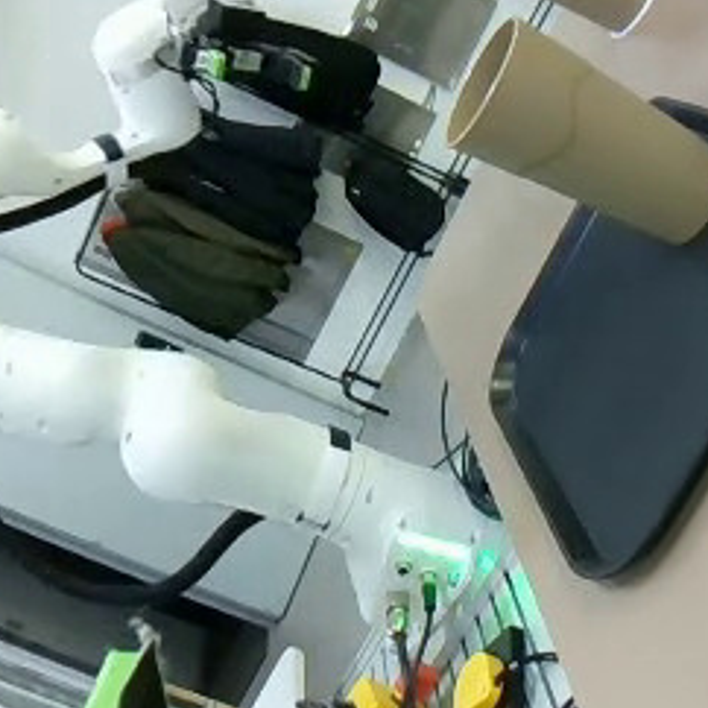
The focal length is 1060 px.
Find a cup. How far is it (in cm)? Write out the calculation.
Position in the image: (545, 118)
Opposite edges: (567, 194), (620, 86)
Apparent size = √((620 − 567)² + (194 − 86)²) = 120 px
Physical size ≈ 7.0 cm
Distance = focal length × physical size / apparent size = 1060 × 7.0 / 120 = 61.8 cm
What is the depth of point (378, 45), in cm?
419.9
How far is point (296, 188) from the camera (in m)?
4.188
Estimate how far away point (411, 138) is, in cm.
436.1
